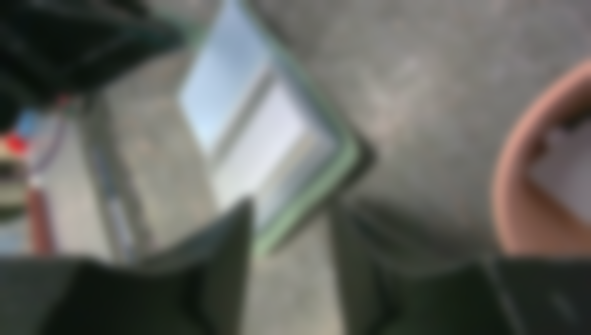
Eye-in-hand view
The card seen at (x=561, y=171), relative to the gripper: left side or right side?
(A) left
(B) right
(B) right
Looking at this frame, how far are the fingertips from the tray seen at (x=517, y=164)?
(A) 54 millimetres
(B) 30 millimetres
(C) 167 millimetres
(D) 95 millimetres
(D) 95 millimetres
